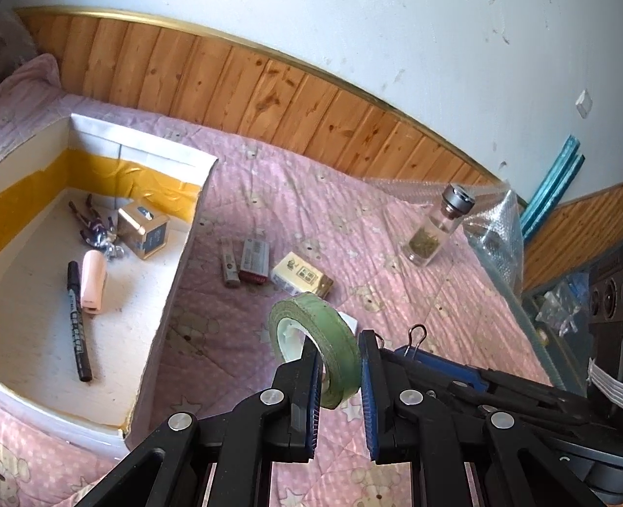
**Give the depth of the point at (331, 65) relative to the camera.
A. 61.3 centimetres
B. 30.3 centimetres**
A

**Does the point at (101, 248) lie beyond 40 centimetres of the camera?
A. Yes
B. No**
B

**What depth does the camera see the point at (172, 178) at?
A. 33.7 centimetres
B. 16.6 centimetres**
A

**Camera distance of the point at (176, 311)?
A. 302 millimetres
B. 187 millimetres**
A

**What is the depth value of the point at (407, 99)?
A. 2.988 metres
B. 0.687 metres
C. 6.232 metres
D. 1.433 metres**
B

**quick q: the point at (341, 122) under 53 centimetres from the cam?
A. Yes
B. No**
B

